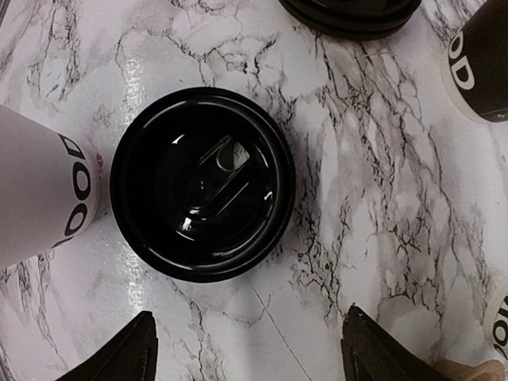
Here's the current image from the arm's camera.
Query: Seen from the camera, does reaching the marble located at <398, 229> from its right put the hand between the black lid located at <203, 168> and the marble located at <398, 229>?
(a) yes (b) no
Result: b
Query: To tow the black lid located at <203, 168> over to the marble located at <398, 229>, which way should the robot drag it, right or left?
(a) left (b) right
Result: b
